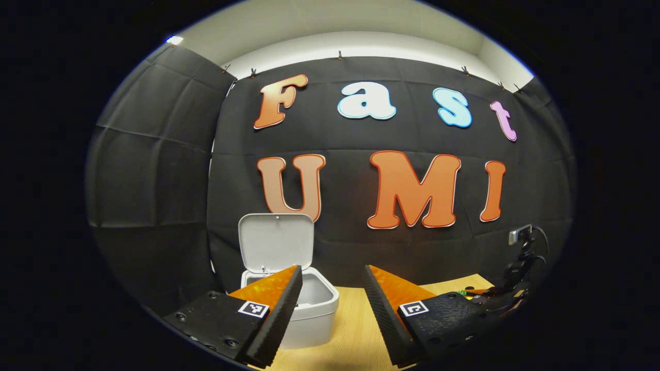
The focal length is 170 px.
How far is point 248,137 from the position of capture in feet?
2.550

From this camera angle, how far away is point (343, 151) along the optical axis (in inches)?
25.59

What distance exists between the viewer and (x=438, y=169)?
0.545m

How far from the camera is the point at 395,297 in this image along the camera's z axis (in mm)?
82

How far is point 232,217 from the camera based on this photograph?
0.744 m

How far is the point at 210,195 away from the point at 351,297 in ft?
3.063

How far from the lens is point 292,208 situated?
2.345ft

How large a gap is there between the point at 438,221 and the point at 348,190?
0.401 m

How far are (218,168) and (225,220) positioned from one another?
0.318 metres

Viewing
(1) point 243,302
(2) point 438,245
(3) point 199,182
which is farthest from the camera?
(3) point 199,182

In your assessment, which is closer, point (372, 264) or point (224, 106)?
point (372, 264)

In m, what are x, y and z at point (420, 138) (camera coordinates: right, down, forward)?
(0.371, -0.231, 0.570)

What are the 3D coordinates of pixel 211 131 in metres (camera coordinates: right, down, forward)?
(-0.681, -0.378, 0.726)

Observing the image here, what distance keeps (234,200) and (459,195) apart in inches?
41.27

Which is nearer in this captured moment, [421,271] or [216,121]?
[421,271]

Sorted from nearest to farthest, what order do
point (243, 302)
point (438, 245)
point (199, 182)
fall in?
1. point (243, 302)
2. point (438, 245)
3. point (199, 182)

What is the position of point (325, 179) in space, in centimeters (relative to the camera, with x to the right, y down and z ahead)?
(-1.7, -4.4, 67.1)

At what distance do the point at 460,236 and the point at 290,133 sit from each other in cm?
95.1

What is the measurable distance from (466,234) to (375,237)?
44.2cm

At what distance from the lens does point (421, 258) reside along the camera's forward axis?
58.2 cm

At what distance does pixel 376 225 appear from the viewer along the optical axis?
2.036ft

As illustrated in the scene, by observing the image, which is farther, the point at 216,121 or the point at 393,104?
the point at 216,121

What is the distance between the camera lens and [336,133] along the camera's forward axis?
2.160 feet
